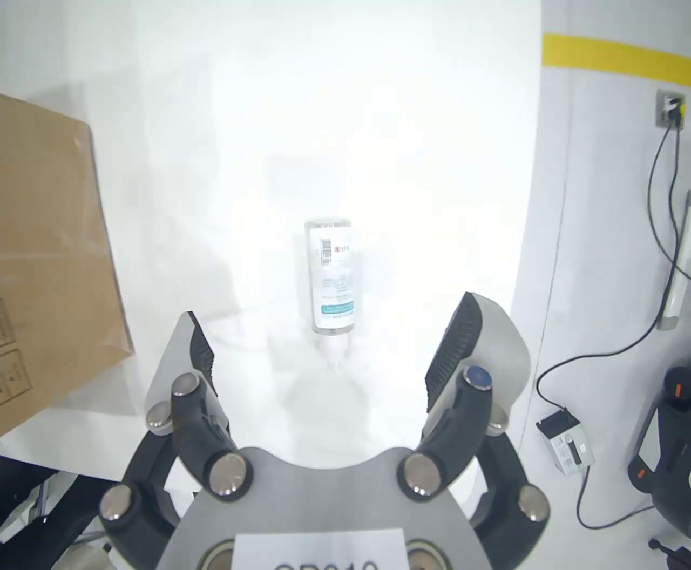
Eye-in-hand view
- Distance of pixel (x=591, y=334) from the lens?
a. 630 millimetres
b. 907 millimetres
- b
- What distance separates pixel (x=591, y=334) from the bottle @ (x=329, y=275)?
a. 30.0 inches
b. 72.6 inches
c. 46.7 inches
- c
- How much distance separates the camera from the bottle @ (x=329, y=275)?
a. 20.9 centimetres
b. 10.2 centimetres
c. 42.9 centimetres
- a
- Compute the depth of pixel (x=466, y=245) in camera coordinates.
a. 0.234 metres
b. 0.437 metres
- a
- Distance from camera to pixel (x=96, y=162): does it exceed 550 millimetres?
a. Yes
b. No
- b
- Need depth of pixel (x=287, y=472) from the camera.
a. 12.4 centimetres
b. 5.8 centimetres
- b
